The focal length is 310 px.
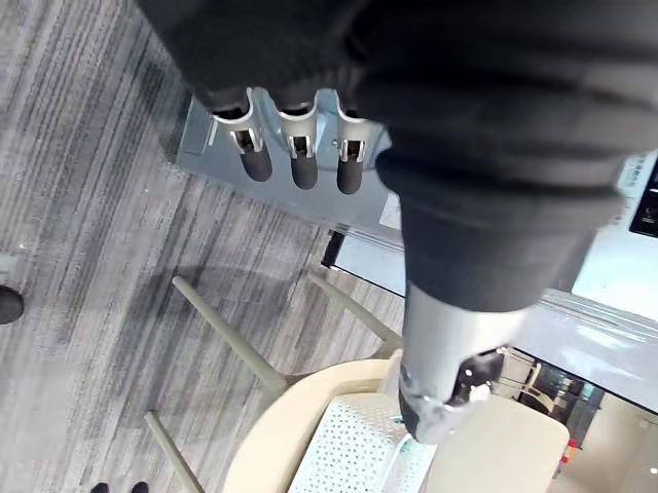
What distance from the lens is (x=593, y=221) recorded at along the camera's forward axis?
0.152 feet

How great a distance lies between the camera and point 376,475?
0.429 meters

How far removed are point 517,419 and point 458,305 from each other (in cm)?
62.3

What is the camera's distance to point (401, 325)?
154.5 centimetres

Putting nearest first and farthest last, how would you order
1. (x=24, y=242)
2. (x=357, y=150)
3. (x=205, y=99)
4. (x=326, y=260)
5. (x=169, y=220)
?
(x=205, y=99) < (x=357, y=150) < (x=24, y=242) < (x=169, y=220) < (x=326, y=260)

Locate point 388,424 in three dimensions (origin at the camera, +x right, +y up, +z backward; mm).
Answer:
(83, -264, -487)

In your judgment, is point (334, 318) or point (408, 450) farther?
point (334, 318)

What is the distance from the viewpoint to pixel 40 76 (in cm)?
45.4

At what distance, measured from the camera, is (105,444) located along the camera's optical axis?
0.694 meters

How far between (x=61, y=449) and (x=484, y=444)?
0.845 meters

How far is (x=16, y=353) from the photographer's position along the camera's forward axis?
53.8 cm

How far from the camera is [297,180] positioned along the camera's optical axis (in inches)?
7.54

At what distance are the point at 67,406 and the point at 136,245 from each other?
0.351 m

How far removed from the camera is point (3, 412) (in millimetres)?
544

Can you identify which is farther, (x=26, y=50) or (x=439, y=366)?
(x=26, y=50)

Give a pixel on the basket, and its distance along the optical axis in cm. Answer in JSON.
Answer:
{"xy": [356, 452], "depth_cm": 45.6}

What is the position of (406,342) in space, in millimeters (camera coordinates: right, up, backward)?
(20, -24, -85)

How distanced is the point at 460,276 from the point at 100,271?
0.706 meters
